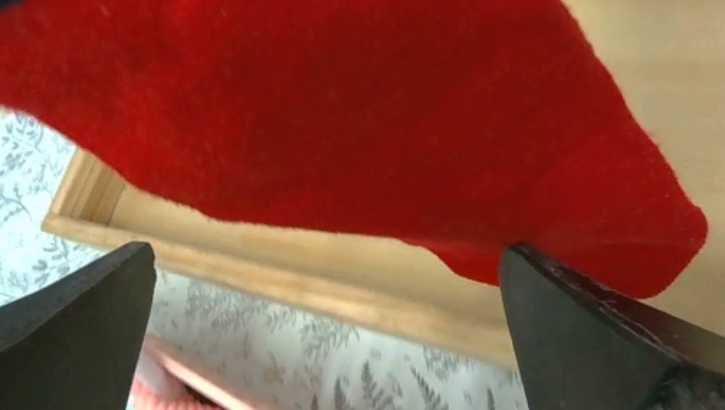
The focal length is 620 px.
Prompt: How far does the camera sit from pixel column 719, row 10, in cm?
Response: 31.3

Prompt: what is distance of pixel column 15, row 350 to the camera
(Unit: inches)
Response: 3.3

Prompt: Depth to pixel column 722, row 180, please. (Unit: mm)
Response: 285

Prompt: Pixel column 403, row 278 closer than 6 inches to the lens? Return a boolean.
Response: false

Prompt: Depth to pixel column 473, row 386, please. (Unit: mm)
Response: 315

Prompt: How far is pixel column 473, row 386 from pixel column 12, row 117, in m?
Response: 0.650

